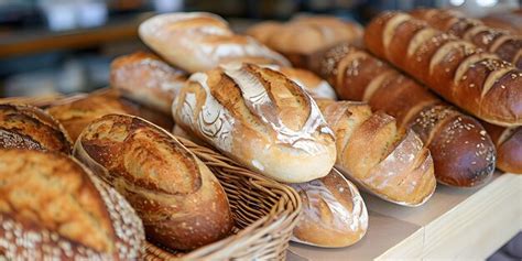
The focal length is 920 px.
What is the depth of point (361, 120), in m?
1.18
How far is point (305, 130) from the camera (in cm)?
108.1
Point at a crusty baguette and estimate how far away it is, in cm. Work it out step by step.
Position in the image: (414, 112)
Endpoints: (328, 49), (491, 172)
Size in pixels = sqrt((491 - 328)**2 + (172 - 49)**2) = 204 px
Physical size ~ 29.2 cm
Distance from the camera = focal length * physical size / size in pixels = 920 * 29.2 / 204 = 131.7 cm
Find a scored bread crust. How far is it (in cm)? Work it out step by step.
Position in the image: (258, 121)
Endpoints: (184, 86), (334, 159)
Size in pixels = sqrt((334 - 184)**2 + (159 - 86)**2) = 167 px
Physical size ~ 20.0 cm
Distance from the camera = focal length * physical size / size in pixels = 920 * 20.0 / 167 = 110.2 cm
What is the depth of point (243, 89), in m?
1.14
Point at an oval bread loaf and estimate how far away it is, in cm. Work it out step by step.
Position in the image: (158, 181)
Endpoints: (90, 123), (223, 237)
Size in pixels = sqrt((223 - 90)**2 + (237 - 123)**2) = 175 px
Physical size ~ 19.4 cm
Distance from the camera = focal length * physical size / size in pixels = 920 * 19.4 / 175 = 102.0 cm
